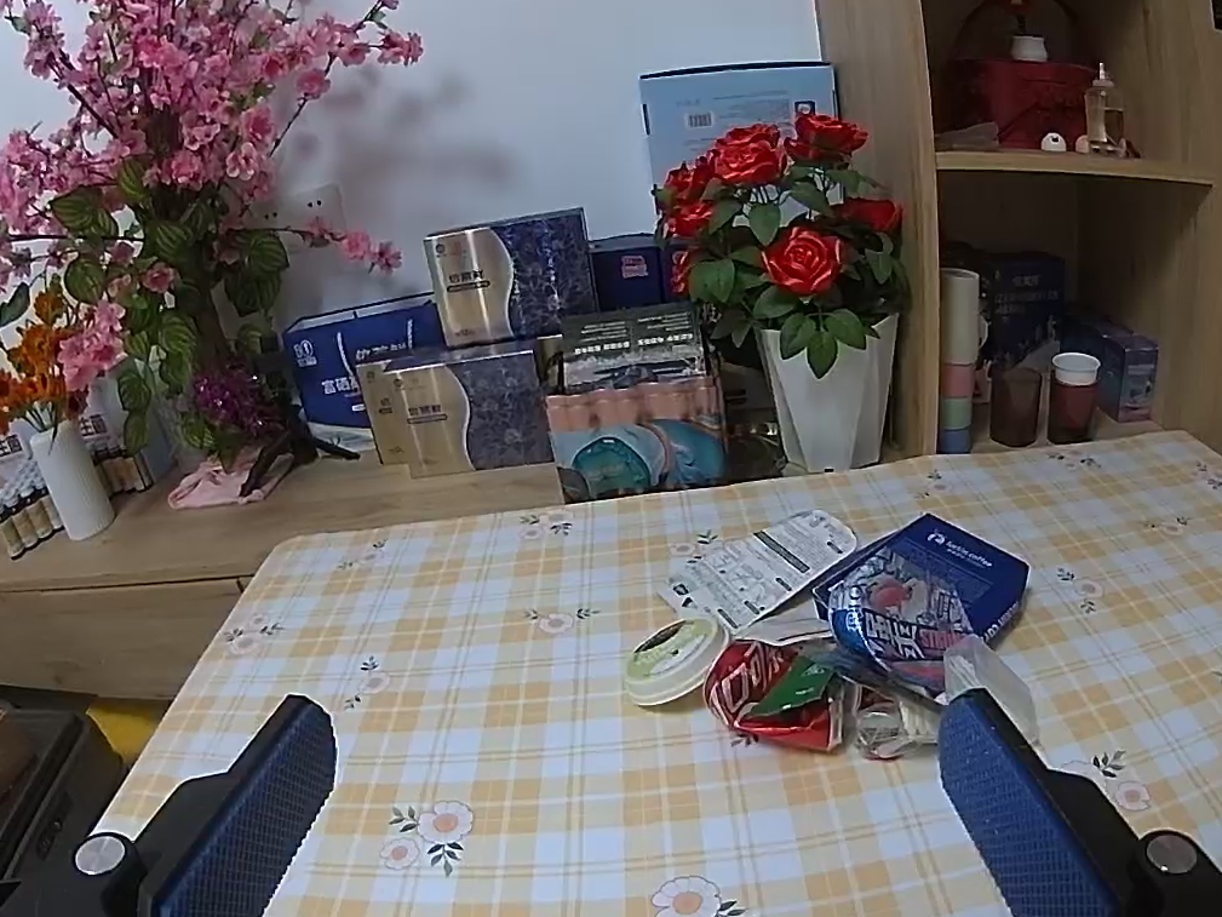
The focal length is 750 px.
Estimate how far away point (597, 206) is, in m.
1.06
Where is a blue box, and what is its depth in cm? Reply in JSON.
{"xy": [692, 107], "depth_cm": 92.4}
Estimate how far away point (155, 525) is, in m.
1.03
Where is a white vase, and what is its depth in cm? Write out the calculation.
Location: (832, 418)
Endpoints: (775, 403), (889, 389)
Apparent span = √((889 - 775)² + (403 - 389)²) = 115 px
Physical span ≈ 13.8 cm
Distance = focal length · physical span / apparent span = 750 · 13.8 / 115 = 90.0 cm
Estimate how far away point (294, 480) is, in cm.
109.9
